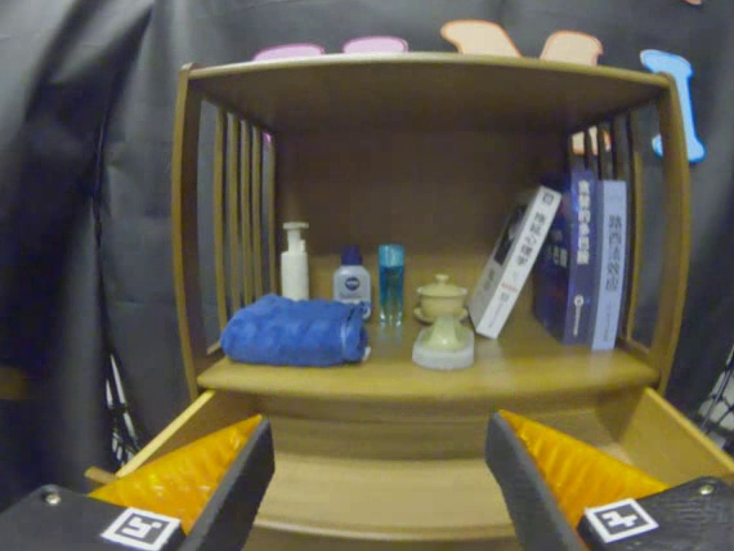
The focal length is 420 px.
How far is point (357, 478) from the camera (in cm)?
41.2
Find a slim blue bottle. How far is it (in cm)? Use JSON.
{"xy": [390, 252], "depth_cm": 66.0}
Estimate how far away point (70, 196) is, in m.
0.647
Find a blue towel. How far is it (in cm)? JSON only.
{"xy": [287, 332], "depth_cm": 47.8}
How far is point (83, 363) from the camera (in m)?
0.669
